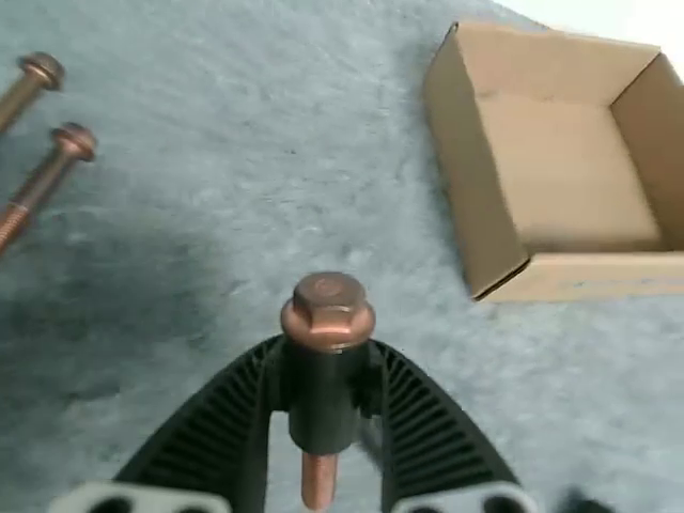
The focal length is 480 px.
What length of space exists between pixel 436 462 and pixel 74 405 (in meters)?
0.161

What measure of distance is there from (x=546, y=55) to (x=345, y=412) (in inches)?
11.04

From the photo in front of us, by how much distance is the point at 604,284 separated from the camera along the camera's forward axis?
259 millimetres

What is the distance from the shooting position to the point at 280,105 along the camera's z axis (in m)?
0.279

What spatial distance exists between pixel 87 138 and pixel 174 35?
0.095m

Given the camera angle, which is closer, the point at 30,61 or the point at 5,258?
the point at 5,258

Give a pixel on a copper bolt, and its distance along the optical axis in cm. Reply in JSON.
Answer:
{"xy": [328, 310], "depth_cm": 10.0}

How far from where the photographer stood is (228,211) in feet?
0.790

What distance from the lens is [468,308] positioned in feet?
0.833

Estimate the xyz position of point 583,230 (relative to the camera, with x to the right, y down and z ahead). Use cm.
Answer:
(14.1, -1.6, 29.8)

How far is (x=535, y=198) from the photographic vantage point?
0.300 meters

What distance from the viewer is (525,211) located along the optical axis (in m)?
0.293

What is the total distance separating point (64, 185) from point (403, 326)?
0.173m

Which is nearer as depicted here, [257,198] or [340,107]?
[257,198]

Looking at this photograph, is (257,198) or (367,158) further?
(367,158)

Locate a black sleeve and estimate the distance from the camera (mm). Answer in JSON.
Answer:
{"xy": [323, 410], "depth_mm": 112}

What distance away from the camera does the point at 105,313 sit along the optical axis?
0.672 feet

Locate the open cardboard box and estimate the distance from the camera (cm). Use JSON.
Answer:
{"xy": [556, 160], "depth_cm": 31.9}

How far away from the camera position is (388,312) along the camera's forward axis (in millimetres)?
240

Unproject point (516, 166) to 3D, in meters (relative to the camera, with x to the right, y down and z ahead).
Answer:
(0.103, -0.058, 0.307)
